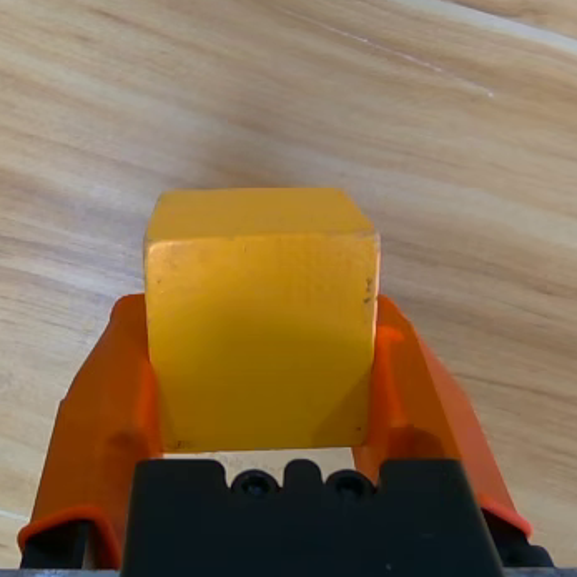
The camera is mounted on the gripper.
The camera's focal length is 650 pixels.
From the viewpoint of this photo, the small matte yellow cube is 4.2 in away.
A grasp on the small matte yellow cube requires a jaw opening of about 1.5 in.
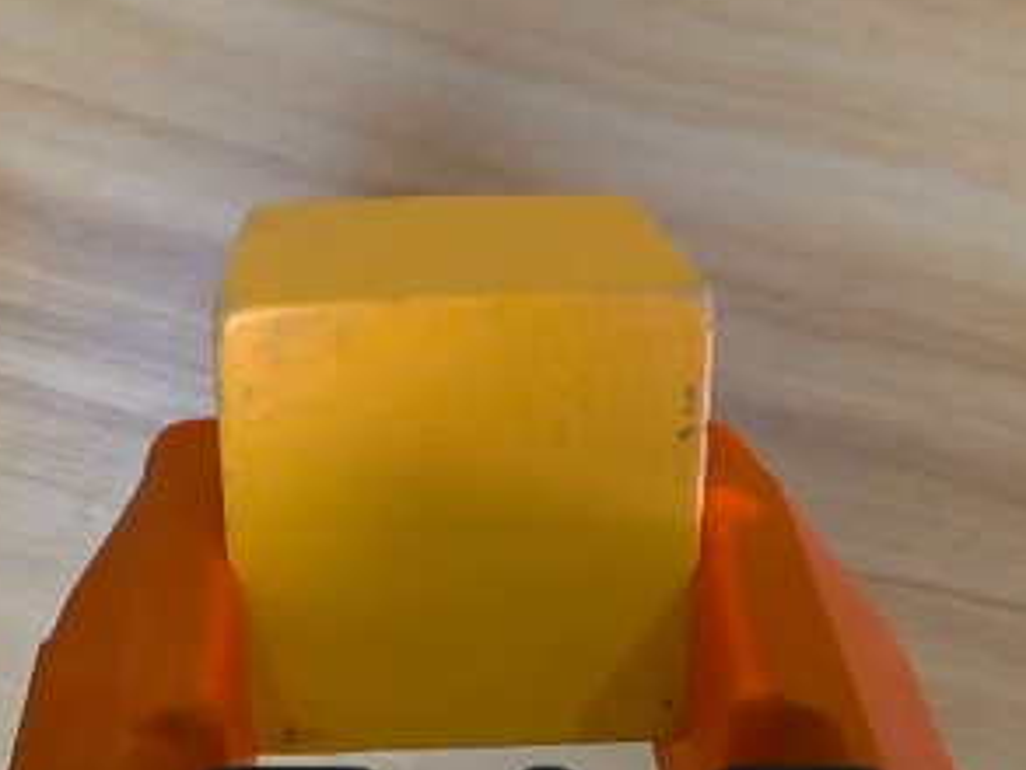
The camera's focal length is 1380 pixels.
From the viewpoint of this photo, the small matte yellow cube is 4.2 in away.
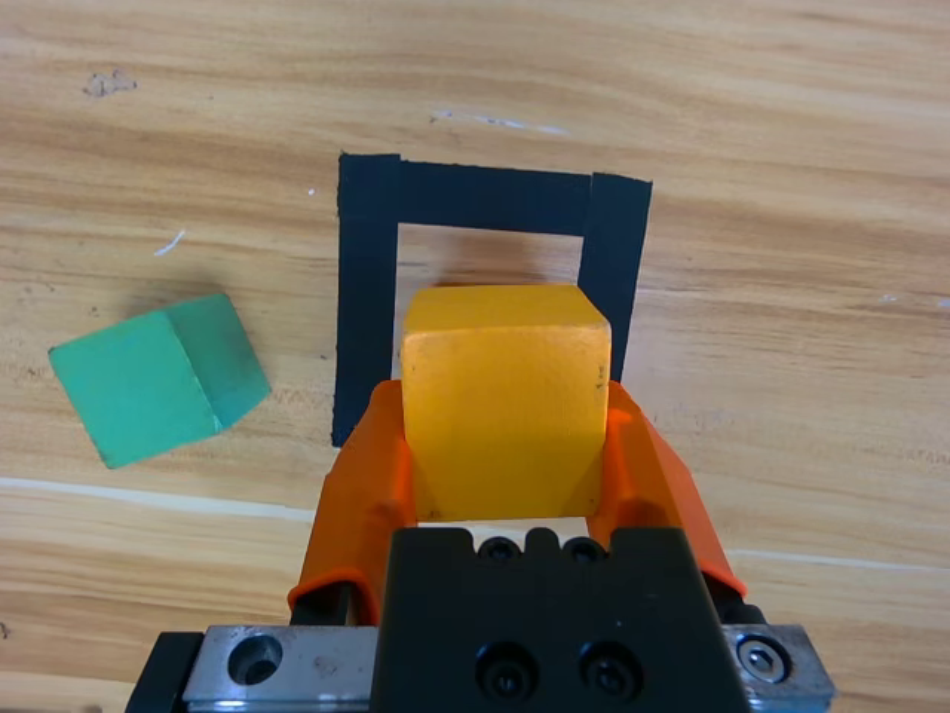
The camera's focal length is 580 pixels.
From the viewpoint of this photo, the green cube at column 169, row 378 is 6.7 in away.
